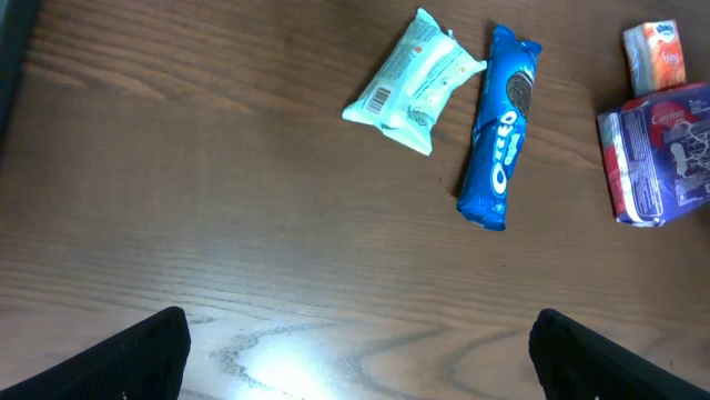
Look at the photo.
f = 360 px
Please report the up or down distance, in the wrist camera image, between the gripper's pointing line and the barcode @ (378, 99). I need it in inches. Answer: 0.6 inches up
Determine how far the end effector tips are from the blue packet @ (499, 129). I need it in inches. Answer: 11.4 inches
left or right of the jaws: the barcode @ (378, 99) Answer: right
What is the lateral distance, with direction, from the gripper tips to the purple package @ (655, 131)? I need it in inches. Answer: 11.3 inches right
